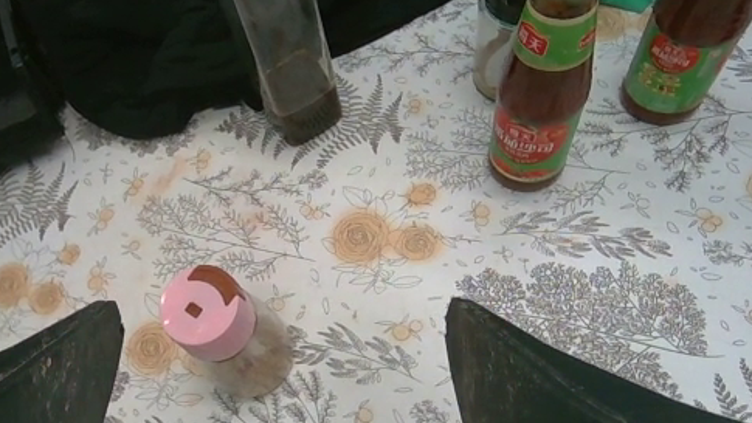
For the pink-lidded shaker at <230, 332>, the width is 4 cm.
